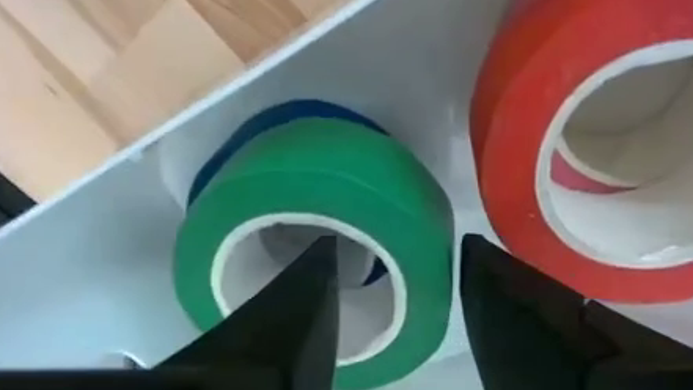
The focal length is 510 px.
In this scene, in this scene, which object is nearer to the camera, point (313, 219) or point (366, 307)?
point (313, 219)

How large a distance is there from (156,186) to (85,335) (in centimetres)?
5.4

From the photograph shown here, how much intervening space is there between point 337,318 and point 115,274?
0.073m

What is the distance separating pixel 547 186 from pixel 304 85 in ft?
0.254

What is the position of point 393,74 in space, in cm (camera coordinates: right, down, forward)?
(1.3, -3.3, 13.9)

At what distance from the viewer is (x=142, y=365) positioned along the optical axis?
0.451 feet

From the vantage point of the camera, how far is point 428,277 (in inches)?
4.24

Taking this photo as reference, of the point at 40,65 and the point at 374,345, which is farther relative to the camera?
the point at 40,65

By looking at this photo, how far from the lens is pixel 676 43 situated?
75 mm

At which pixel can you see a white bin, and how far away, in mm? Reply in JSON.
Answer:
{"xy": [51, 290], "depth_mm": 119}

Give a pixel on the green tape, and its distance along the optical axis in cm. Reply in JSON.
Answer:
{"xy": [315, 172], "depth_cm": 9.9}

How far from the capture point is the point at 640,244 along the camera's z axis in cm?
9.7

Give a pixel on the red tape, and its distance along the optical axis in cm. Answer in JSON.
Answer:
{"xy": [656, 109], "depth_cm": 12.5}

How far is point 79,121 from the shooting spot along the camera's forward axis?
16.4 cm

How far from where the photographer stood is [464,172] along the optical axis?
5.96 inches

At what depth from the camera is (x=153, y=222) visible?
158 mm

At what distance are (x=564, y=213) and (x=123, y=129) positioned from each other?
0.133 m

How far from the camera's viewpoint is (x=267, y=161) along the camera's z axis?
103 mm

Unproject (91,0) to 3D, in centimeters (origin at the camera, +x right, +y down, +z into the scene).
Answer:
(-7.1, -5.4, 14.2)
